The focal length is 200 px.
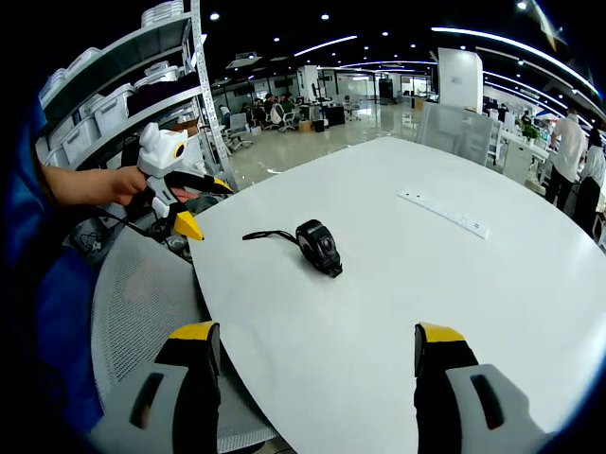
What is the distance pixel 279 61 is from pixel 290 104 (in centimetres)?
223.5

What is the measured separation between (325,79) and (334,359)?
654.5cm

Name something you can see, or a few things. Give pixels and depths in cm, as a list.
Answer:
- tape measure (318, 248): 35.2 cm

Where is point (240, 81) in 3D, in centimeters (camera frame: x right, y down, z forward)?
(-216.2, -464.5, 468.0)

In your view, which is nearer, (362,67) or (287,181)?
(287,181)

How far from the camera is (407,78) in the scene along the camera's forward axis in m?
4.291

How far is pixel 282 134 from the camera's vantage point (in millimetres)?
4495

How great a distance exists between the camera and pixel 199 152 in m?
1.152

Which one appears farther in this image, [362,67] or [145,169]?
[362,67]

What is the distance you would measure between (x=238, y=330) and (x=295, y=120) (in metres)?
5.144

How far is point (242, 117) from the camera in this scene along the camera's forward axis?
4034 mm

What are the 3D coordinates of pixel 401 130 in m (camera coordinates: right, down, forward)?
(1.988, -2.179, 3.638)

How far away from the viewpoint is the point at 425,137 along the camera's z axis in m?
0.916

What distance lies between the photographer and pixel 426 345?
7.6 cm

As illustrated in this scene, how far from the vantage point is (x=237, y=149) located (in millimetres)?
4170

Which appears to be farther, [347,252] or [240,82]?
[240,82]

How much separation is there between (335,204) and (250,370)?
0.450 metres

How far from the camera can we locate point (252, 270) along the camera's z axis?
1.346 ft
